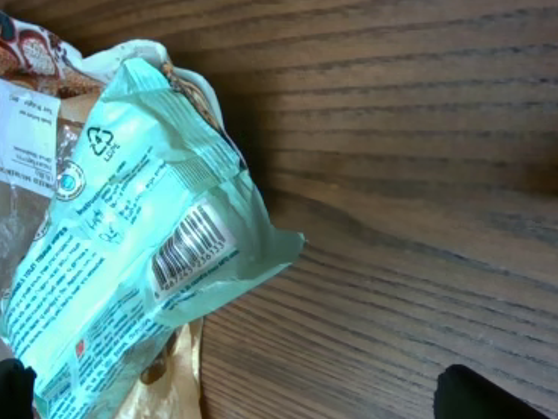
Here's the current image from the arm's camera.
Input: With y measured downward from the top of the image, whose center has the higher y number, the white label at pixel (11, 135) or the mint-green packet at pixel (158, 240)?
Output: the mint-green packet
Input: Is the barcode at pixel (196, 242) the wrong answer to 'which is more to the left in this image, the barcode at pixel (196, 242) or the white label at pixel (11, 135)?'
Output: yes
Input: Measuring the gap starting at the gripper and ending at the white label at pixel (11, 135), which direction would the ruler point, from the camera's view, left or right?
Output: left
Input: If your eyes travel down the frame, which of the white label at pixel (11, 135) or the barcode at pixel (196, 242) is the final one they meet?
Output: the barcode
